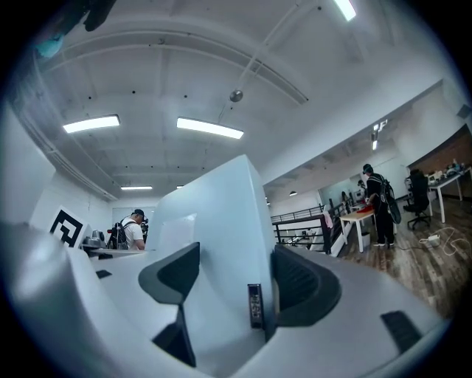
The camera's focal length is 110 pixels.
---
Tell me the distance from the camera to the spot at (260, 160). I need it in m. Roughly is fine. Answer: Looks like 3.4 m.
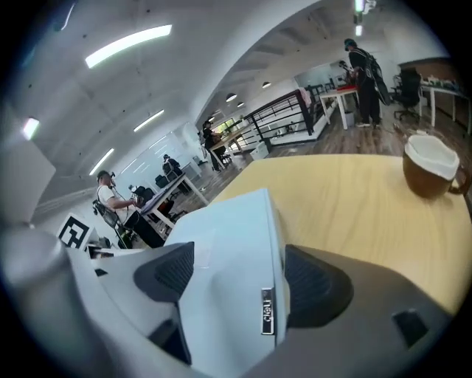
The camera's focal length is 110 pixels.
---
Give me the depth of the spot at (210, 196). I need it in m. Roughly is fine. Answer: Somewhere near 2.4 m.
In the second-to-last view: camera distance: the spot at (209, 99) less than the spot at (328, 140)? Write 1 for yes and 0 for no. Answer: 0
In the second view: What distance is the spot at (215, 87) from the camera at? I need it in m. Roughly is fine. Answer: The camera is 2.4 m from the spot at (215, 87).
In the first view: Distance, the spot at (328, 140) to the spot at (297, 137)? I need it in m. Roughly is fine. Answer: I'd say 0.8 m.
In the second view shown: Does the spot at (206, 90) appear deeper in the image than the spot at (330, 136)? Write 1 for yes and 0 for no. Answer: 1
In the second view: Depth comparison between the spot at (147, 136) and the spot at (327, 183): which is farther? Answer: The spot at (147, 136), it's more distant.
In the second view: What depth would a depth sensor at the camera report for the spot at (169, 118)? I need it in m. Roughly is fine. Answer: 3.9 m, roughly.
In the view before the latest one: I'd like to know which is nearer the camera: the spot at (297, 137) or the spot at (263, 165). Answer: I'd say the spot at (297, 137).
